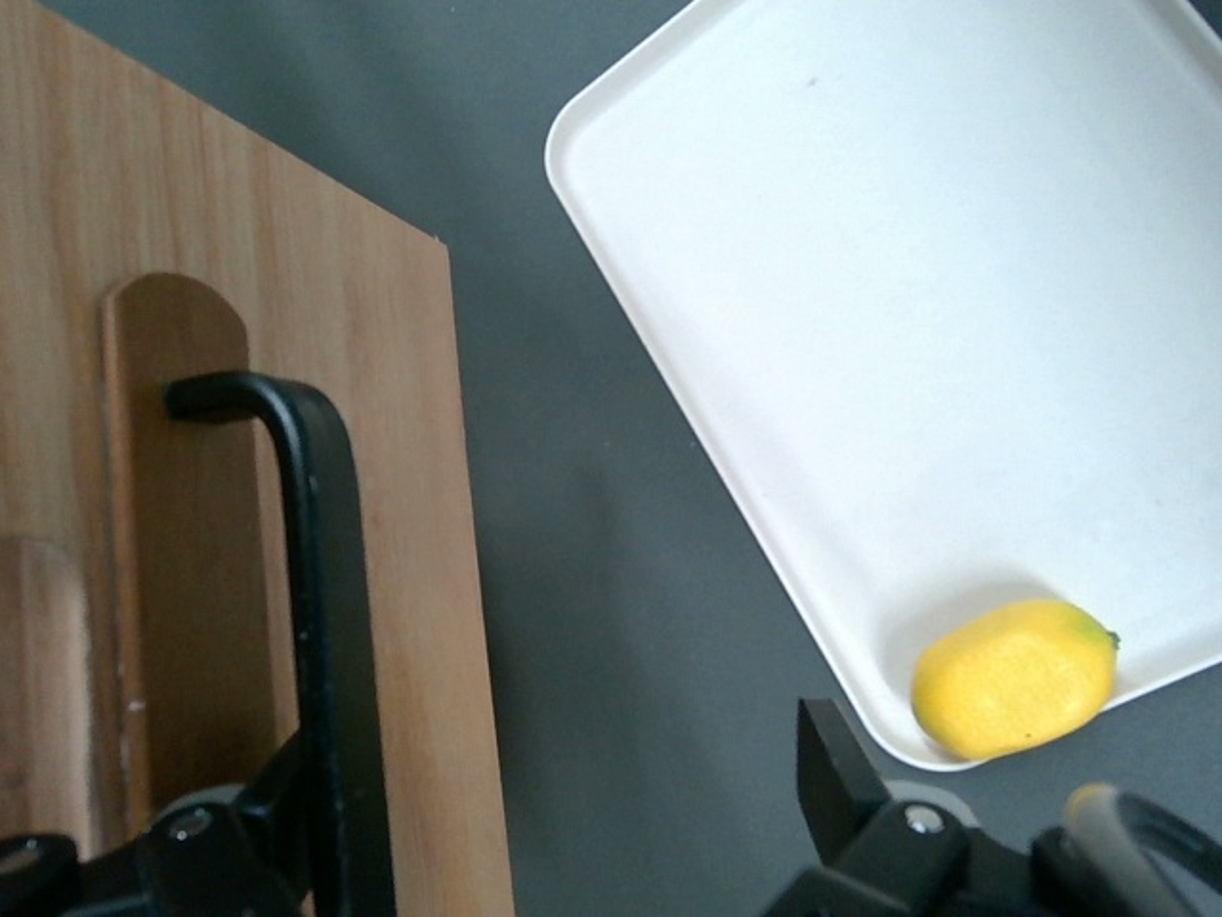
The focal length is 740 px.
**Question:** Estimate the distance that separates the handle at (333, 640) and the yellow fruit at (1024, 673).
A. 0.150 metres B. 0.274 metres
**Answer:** B

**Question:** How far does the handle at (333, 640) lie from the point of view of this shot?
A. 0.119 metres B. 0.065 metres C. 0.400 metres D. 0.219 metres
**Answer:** A

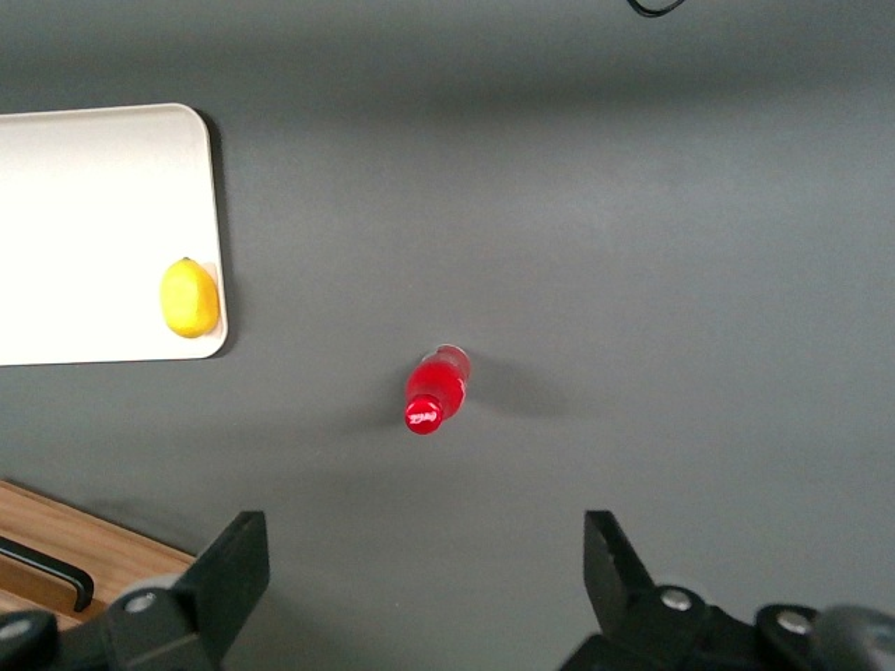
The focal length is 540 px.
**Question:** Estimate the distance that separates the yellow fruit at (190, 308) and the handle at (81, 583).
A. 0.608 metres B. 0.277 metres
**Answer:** B

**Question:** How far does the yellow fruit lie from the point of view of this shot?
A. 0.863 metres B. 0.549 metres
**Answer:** B

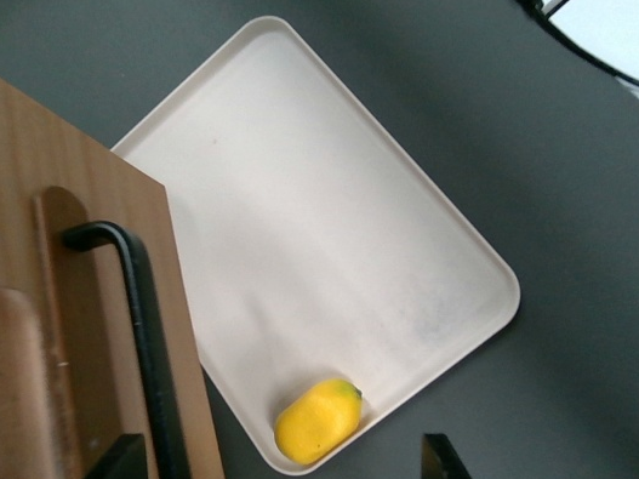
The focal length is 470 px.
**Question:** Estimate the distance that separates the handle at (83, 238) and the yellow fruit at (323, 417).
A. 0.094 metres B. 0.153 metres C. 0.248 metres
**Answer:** C

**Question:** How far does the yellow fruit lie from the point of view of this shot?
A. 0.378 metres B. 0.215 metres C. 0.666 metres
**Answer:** A

